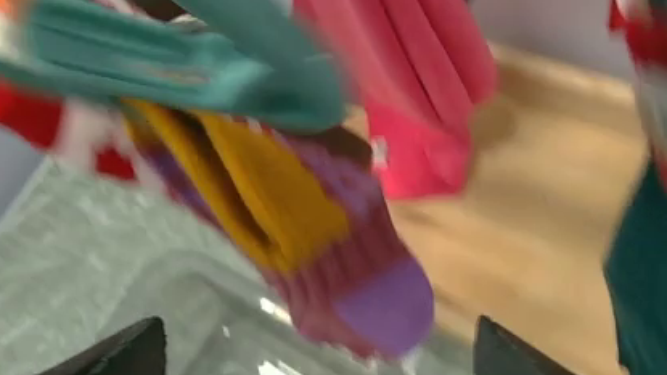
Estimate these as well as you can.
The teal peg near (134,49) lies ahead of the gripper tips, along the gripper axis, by 35 millimeters.
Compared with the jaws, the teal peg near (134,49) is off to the left.
